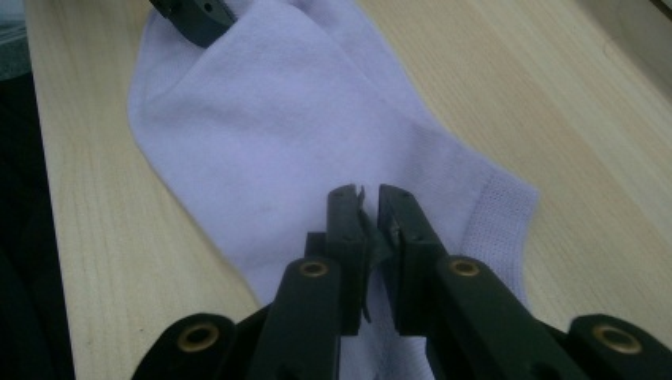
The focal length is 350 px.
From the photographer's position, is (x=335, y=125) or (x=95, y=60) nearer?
(x=335, y=125)

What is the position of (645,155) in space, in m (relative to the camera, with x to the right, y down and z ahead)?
(0.117, -0.013, 0.129)

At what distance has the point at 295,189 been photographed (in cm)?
10.8

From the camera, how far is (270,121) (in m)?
0.132

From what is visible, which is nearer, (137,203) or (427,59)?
(137,203)

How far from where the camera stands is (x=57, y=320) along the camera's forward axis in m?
0.193

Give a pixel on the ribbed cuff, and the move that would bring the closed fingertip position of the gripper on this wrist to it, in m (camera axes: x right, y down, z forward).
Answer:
(503, 228), offset (0.049, 0.007, 0.007)

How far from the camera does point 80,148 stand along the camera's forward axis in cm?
13.2

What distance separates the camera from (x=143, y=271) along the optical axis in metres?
0.115

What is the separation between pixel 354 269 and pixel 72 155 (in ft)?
0.408

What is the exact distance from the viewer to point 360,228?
0.076 meters

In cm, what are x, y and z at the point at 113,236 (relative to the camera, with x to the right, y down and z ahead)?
(-7.8, 1.6, 12.0)

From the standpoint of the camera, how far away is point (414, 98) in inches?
5.43

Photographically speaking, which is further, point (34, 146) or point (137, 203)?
point (34, 146)

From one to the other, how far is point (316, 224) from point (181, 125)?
0.072 metres

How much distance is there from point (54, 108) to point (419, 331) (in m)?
0.160

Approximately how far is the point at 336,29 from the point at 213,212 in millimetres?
94

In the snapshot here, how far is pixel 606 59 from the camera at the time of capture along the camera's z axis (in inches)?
5.73
